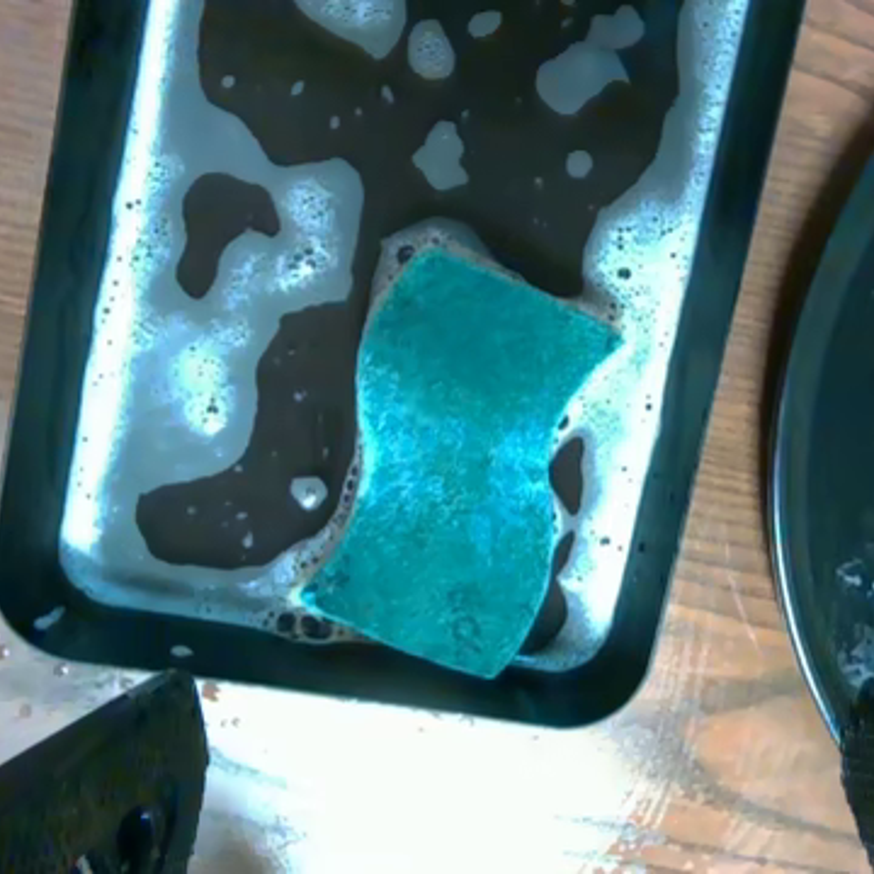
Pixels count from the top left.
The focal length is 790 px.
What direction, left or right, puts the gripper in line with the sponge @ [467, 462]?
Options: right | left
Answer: left
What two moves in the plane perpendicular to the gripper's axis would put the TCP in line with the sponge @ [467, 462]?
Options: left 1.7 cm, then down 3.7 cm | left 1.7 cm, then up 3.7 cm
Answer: left 1.7 cm, then down 3.7 cm
